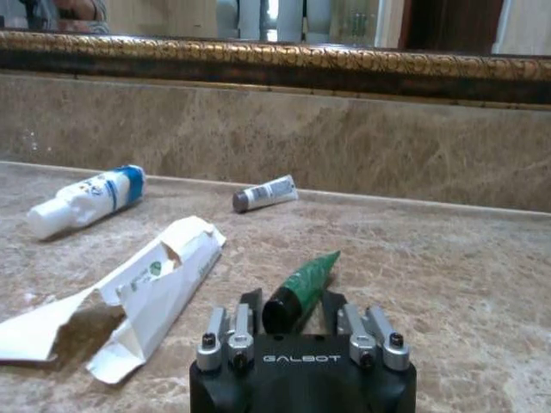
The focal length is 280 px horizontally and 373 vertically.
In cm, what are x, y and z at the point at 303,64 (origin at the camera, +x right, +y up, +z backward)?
(4.1, 17.5, -44.1)

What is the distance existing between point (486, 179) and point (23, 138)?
830mm

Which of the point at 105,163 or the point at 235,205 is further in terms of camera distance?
the point at 105,163

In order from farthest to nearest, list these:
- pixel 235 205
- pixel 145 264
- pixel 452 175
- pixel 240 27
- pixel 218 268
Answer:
1. pixel 240 27
2. pixel 452 175
3. pixel 235 205
4. pixel 218 268
5. pixel 145 264

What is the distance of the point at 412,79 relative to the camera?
1.432 feet

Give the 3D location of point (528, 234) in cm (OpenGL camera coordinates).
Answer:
(34.5, -2.3, -38.3)

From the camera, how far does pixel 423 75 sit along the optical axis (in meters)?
0.432

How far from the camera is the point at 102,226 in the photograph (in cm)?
32.7

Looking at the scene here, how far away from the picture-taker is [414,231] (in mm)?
370

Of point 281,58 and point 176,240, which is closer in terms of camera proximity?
point 176,240

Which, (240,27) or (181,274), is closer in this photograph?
(181,274)

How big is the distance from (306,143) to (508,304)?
12.43 inches

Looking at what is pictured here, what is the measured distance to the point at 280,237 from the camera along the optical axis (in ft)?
1.088

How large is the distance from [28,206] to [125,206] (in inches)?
4.67

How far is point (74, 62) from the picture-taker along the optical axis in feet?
1.588

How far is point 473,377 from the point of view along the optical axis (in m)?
0.176

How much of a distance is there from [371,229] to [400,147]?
0.511ft

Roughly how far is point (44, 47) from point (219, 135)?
0.317 meters

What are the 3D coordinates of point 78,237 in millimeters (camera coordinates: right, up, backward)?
(-217, -20, -305)

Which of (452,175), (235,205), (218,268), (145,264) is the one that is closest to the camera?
(145,264)

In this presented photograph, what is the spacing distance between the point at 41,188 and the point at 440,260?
563mm

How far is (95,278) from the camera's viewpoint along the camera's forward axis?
0.245m

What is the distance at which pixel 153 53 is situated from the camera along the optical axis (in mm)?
460
